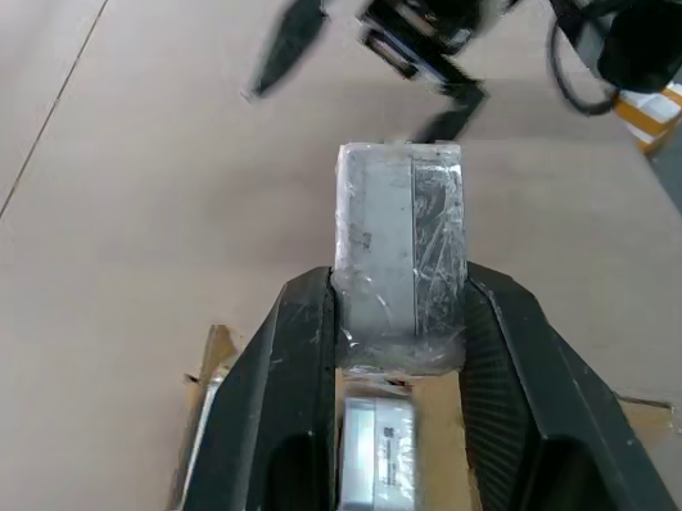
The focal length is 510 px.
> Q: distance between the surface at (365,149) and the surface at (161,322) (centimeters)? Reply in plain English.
Measured point to point, the surface at (365,149) and the surface at (161,322) are 16.9 cm apart.
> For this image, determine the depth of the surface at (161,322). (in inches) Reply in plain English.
From where the picture was taken, the surface at (161,322) is about 9.1 in away.
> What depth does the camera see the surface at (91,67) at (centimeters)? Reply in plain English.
Seen from the camera, the surface at (91,67) lies at a depth of 33.4 cm.
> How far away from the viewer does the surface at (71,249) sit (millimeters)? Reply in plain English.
The range from the camera to the surface at (71,249) is 254 mm.
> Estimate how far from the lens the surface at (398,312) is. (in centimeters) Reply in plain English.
From the viewpoint of this photo, the surface at (398,312) is 8.6 cm away.
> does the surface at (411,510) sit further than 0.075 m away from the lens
yes
